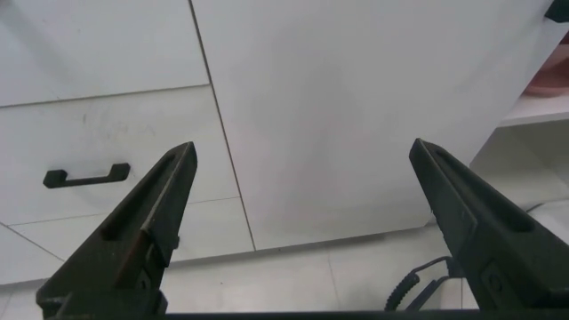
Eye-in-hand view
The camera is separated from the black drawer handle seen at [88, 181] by 14 inches.
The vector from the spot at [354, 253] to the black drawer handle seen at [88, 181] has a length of 24 inches.
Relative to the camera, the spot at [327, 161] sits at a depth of 17 inches.
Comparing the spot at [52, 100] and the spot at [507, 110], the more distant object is the spot at [507, 110].
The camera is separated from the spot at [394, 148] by 17 inches.
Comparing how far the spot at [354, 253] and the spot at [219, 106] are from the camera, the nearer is the spot at [219, 106].
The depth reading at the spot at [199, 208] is 19 inches.
